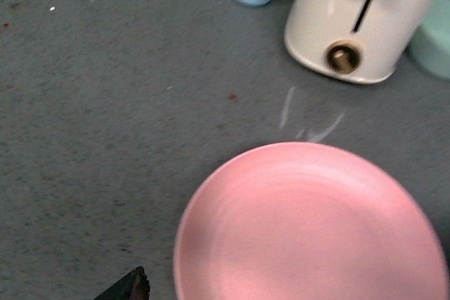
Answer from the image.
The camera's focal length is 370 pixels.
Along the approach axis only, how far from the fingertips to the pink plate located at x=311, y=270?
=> approx. 17.2 cm
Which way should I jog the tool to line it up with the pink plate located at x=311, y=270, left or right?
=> right
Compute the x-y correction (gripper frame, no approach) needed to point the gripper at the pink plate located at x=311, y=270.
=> right 3.0 cm, down 14.1 cm
